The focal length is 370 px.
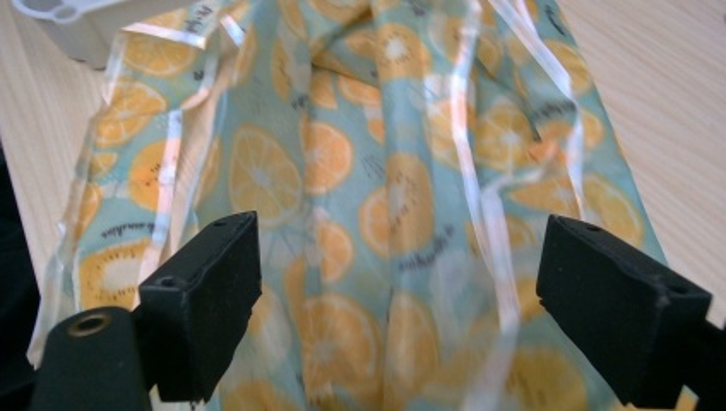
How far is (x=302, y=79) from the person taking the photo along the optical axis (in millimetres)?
214

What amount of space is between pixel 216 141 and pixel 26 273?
186 mm

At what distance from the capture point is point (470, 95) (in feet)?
0.654

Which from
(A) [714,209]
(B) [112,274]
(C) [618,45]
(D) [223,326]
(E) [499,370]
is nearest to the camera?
(D) [223,326]

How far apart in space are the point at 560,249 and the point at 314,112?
18.5 centimetres

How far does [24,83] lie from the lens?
0.245 metres

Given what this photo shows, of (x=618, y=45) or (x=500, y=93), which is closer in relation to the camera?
(x=500, y=93)

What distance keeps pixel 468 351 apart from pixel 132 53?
0.824ft

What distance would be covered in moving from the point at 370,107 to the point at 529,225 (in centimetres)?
12.5

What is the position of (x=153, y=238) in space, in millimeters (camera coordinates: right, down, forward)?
(-108, 17, 192)

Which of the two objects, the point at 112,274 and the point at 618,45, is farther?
the point at 618,45

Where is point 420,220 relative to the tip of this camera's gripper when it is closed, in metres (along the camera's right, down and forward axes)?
(0.015, 0.000, 0.041)

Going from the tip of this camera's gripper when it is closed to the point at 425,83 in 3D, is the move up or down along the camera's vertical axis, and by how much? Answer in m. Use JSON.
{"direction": "up", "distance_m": 0.072}

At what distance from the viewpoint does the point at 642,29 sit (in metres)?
0.290

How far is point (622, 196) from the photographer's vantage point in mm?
200

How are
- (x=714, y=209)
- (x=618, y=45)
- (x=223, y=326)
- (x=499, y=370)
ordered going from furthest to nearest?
(x=618, y=45) → (x=714, y=209) → (x=499, y=370) → (x=223, y=326)

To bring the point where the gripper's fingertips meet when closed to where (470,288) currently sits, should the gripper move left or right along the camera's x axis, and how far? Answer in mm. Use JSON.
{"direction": "right", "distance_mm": 34}

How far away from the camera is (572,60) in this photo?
0.825 ft

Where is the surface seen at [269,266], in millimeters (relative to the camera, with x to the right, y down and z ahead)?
(-39, 25, 155)

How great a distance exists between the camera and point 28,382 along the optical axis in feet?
0.671

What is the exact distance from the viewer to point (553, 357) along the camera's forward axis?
14.0 cm

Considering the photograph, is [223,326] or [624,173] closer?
[223,326]

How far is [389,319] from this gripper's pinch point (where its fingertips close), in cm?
4.7

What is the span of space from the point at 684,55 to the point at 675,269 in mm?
184

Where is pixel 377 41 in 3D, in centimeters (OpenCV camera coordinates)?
(0.8, -9.3, 21.2)

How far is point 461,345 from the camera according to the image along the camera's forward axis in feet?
0.457

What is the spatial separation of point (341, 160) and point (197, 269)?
0.524ft
